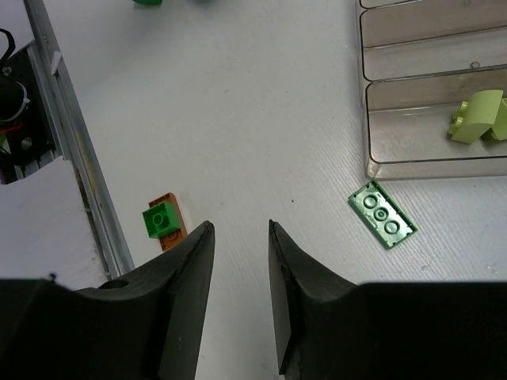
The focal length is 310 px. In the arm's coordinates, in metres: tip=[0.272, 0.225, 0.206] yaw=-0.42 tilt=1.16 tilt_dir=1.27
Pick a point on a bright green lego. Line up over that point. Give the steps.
Bright green lego: at (483, 114)
Going straight down, the gripper lands at: (294, 255)
Offset right in the picture ≈ 0.173 m
Offset up in the picture ≈ 0.113 m
Picture right, in the arm's axes = (cos(yaw), sin(yaw)) = (cos(-0.42), sin(-0.42)) = (0.913, -0.408)
Picture up, in the arm's axes = (-sin(yaw), cos(yaw)) = (0.408, 0.913)
Move = offset right × picture right + offset up × picture up = 0.173 × (0.913, -0.408) + 0.113 × (0.408, 0.913) = (0.204, 0.033) m
Target = tip + move = (0.272, 0.225) + (0.204, 0.033) = (0.476, 0.258) m
Length of the move = √(0.204² + 0.033²) = 0.207 m
Lined up to begin with (within 0.02 m)? 0.207 ≥ 0.02, so no
